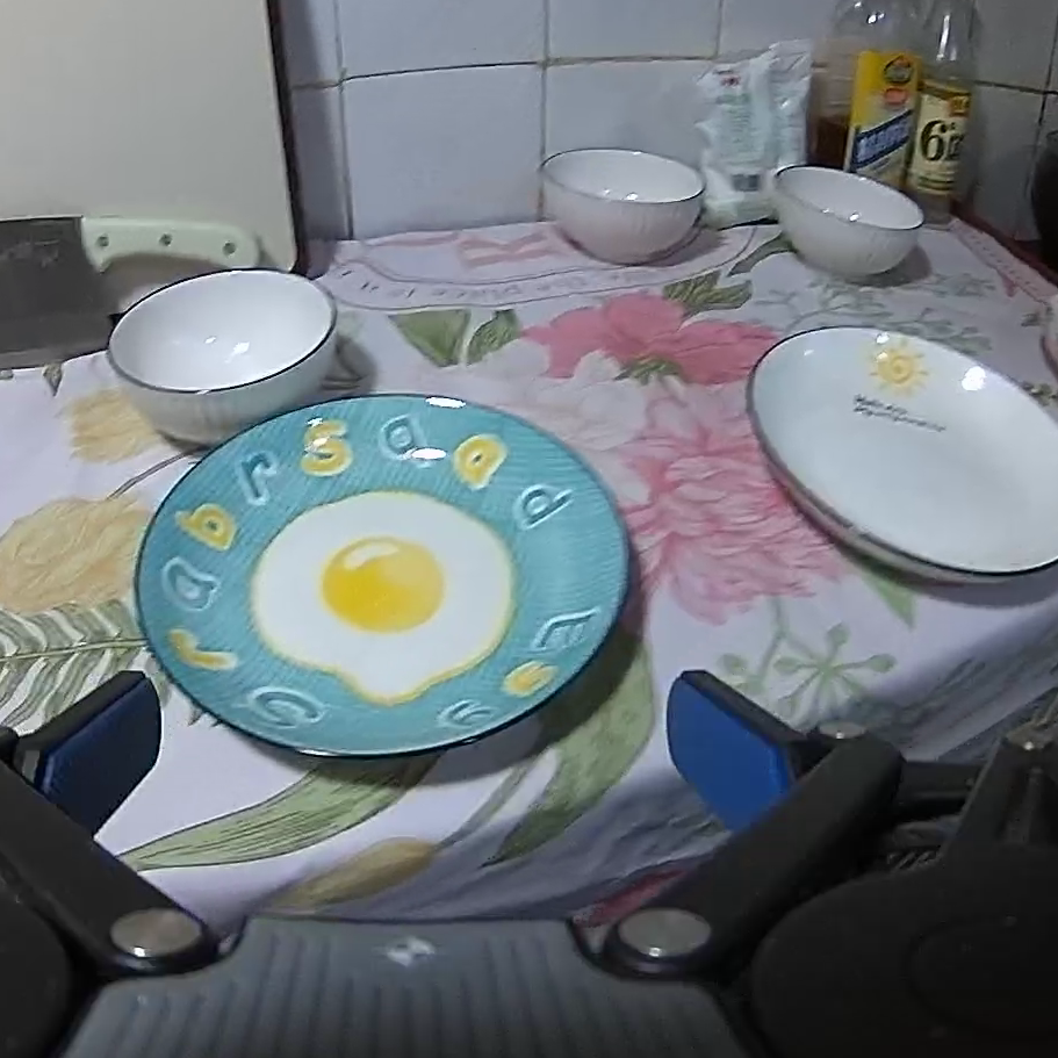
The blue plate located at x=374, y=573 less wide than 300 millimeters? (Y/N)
Y
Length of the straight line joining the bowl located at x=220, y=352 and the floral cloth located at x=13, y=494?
Approximately 137 millimeters.
